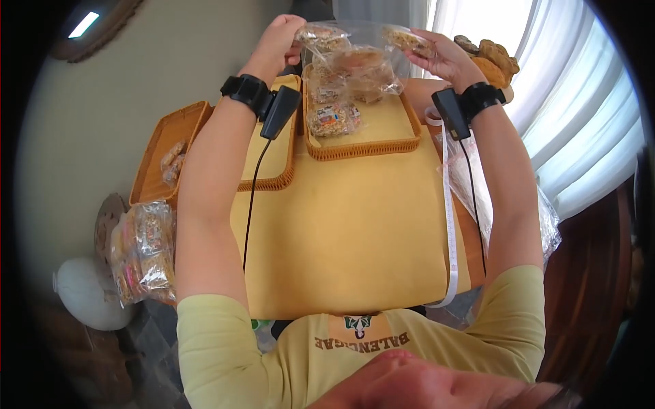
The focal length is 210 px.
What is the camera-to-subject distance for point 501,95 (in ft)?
0.608

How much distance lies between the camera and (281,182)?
38.8 cm

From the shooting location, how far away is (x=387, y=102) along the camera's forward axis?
0.475m

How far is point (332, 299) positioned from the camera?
32.5 cm

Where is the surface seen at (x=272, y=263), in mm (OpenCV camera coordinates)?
(-108, 116, 356)

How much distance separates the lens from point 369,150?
411 mm

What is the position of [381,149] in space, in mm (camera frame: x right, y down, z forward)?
(99, -101, 410)

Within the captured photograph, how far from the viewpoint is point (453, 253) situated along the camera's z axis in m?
0.329

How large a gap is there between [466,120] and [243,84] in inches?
10.86

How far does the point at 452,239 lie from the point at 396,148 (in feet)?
0.696

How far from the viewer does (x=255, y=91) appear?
20.2 cm

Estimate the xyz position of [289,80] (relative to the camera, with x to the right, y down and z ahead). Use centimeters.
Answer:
(-12.2, -33.2, 51.1)

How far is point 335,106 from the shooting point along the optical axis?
415 mm

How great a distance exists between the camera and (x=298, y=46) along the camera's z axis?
244mm

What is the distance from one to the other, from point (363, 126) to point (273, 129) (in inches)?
10.41
